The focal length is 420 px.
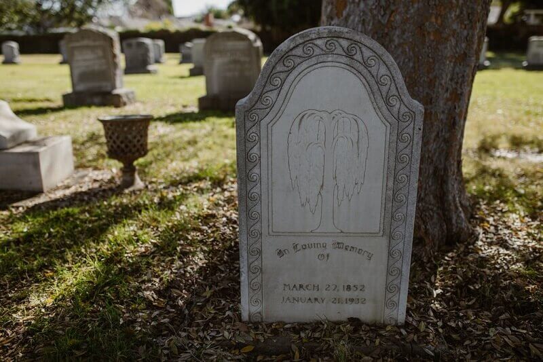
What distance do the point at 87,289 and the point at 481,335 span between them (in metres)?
2.70

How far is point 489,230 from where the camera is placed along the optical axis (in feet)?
13.0

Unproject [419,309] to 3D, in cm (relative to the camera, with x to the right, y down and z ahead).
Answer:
(102, 88, 290)

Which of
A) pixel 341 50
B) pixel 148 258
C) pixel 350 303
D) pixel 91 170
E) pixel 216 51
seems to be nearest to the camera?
pixel 341 50

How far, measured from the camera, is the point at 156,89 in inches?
536

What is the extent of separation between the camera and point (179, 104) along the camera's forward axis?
10.9 m

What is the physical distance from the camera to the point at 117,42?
10188 mm

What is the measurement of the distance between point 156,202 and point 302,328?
2.49 metres

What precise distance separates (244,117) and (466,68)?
206cm

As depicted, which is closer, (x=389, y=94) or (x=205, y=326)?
(x=389, y=94)

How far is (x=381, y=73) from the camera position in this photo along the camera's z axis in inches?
90.1

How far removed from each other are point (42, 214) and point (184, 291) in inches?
82.9

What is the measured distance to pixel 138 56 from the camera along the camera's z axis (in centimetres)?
1895

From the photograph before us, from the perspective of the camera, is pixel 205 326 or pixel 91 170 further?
pixel 91 170

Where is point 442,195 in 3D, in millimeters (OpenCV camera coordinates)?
(1475, 123, 3625)

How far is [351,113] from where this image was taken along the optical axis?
238 centimetres

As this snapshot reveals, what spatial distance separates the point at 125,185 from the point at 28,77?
15.2 metres

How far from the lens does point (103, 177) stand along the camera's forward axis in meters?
5.58

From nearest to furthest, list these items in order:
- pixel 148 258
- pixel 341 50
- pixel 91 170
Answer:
pixel 341 50 < pixel 148 258 < pixel 91 170

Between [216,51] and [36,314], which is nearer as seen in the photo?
[36,314]

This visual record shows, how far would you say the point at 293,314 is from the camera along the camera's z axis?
108 inches

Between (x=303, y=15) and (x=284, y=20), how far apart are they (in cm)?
145

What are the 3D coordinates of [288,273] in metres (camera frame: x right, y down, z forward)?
(0.11, 0.59, 2.68)
